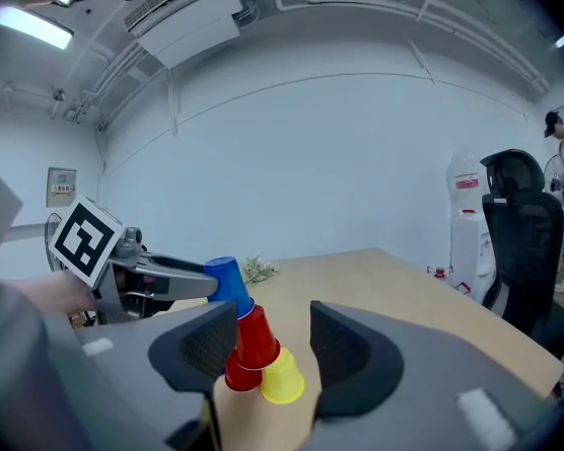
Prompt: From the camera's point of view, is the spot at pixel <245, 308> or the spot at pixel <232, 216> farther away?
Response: spot at pixel <232, 216>

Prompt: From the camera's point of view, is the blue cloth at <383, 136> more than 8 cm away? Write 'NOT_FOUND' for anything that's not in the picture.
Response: NOT_FOUND

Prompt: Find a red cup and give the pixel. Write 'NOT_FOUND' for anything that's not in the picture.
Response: <255, 337>

